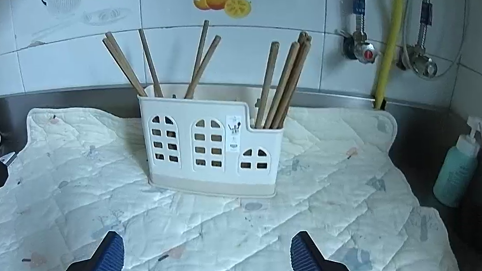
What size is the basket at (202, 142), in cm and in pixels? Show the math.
Real size ~ 18.6 cm
Edges: (144, 137), (281, 143)
Size in the image = sqrt((281 - 144)**2 + (143 - 137)**2) = 137 px
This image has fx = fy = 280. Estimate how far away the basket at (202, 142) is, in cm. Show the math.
Distance = focal length * real size / size in the image = 280 * 18.6 / 137 = 38.0 cm
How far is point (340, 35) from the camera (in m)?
0.416
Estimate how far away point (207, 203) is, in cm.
38.6
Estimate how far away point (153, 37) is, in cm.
47.2
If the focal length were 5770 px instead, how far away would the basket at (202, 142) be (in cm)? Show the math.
Distance = focal length * real size / size in the image = 5770 * 18.6 / 137 = 783.4 cm
